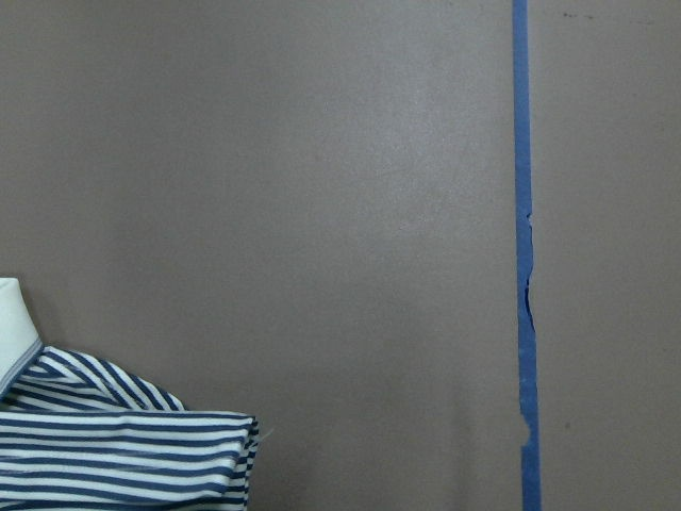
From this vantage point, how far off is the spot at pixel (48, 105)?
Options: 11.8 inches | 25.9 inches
11.8 inches
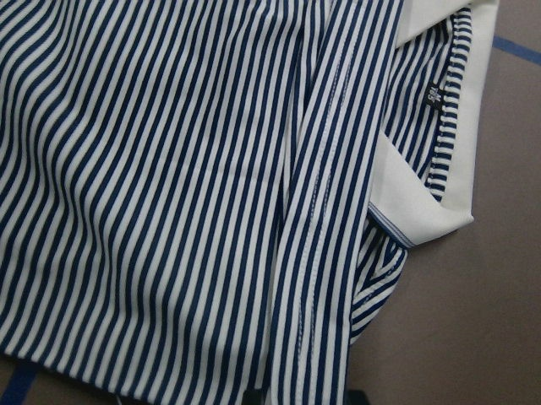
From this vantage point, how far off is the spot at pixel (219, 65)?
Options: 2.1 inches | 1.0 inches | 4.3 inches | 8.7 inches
8.7 inches
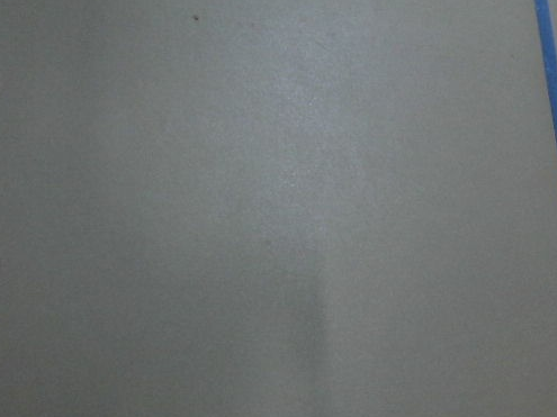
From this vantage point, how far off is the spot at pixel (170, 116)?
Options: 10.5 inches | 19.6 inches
10.5 inches
